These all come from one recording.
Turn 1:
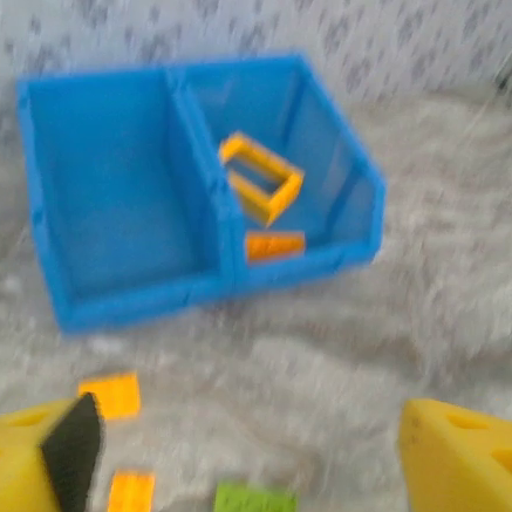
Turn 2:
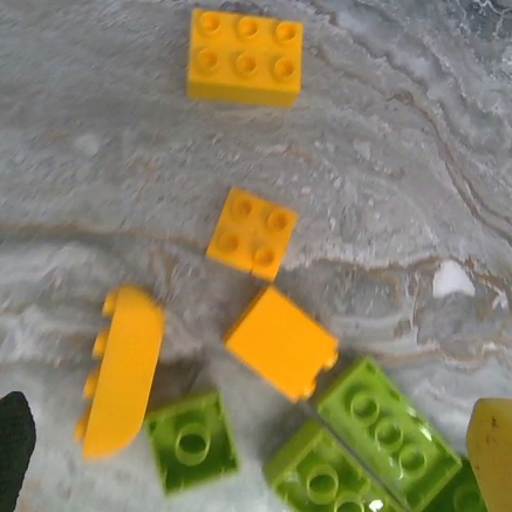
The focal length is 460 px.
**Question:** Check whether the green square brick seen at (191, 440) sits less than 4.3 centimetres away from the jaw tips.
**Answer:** no

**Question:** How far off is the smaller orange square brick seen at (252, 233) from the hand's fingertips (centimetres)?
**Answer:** 11.4

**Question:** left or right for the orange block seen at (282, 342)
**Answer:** right

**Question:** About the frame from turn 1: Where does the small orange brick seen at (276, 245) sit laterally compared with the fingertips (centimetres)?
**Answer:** 3.2 to the right

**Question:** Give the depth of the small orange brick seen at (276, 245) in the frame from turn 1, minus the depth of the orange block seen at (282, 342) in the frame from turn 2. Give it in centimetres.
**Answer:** 28.0

